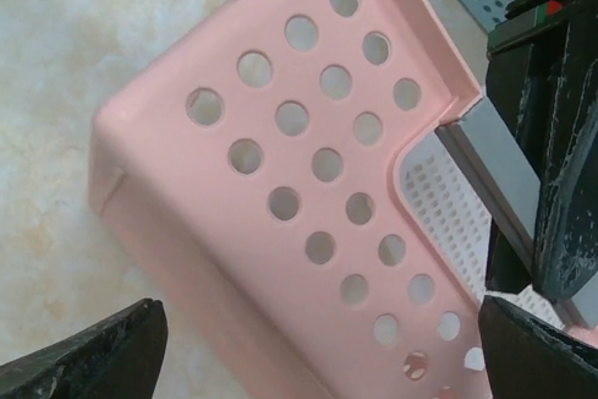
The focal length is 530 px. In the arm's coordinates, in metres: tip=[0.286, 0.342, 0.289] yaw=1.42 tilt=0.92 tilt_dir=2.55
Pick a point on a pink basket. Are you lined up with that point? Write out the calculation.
Pink basket: pixel (246, 197)
Where the gripper would land if lowered straight down: (321, 310)
Offset right in the image ≈ -0.024 m
Offset up in the image ≈ 0.032 m
Image right, in the arm's axes = (cos(yaw), sin(yaw)) = (cos(1.42), sin(1.42)) = (0.150, 0.989)
Image up, in the arm's axes = (-sin(yaw), cos(yaw)) = (-0.989, 0.150)
Move = offset right × image right + offset up × image up = -0.024 × (0.150, 0.989) + 0.032 × (-0.989, 0.150) = (-0.035, -0.019) m
New position = tip + move = (0.286, 0.342) + (-0.035, -0.019) = (0.251, 0.323) m
Length of the move = √((-0.035)² + (-0.019)²) = 0.040 m
Lined up (within 0.02 m)? 0.040 ≥ 0.02, so no
